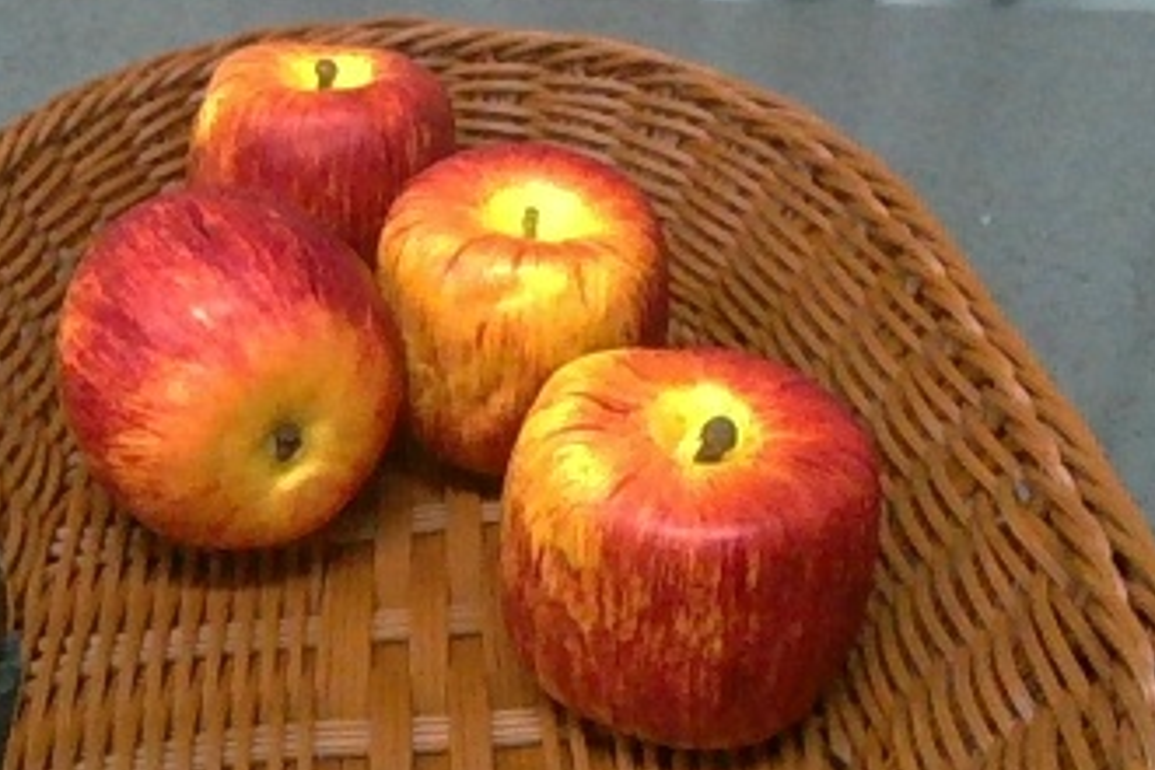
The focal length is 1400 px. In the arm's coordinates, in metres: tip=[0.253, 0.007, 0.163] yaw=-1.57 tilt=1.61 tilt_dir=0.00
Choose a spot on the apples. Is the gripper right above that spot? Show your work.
Apples: at (687, 547)
Spot straight below the gripper: below the picture
Offset right in the picture ≈ 0.034 m
Offset up in the picture ≈ 0.101 m
Picture right, in the arm's axes = (cos(yaw), sin(yaw)) = (cos(-1.57), sin(-1.57)) = (0.001, -1.000)
Picture up, in the arm's axes = (-sin(yaw), cos(yaw)) = (1.000, 0.001)
Move = offset right × picture right + offset up × picture up = 0.034 × (0.001, -1.000) + 0.101 × (1.000, 0.001) = (0.101, -0.034) m
Target = tip + move = (0.253, 0.007) + (0.101, -0.034) = (0.354, -0.027) m
Length of the move = √(0.101² + (-0.034)²) = 0.107 m
Lined up (within 0.02 m)? 0.107 ≥ 0.02, so no
